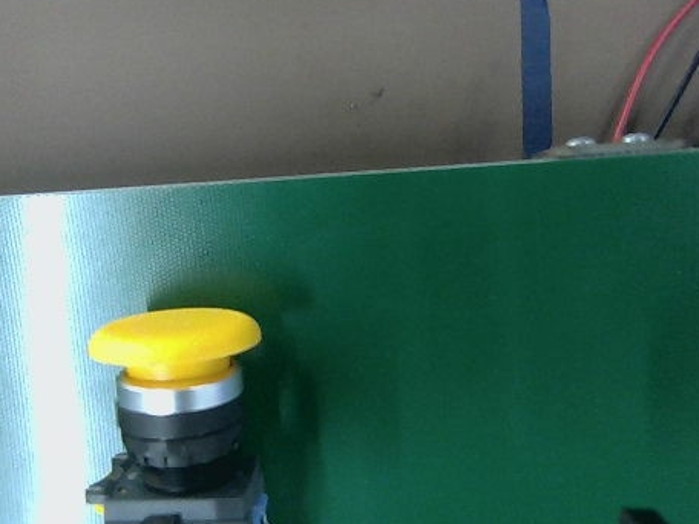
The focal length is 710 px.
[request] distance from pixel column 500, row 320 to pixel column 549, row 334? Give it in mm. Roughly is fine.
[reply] 13 mm
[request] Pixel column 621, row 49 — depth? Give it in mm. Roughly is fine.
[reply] 250 mm
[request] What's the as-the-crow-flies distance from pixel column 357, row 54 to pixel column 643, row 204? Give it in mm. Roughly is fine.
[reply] 115 mm
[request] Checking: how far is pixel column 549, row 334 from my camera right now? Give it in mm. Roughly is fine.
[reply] 187 mm
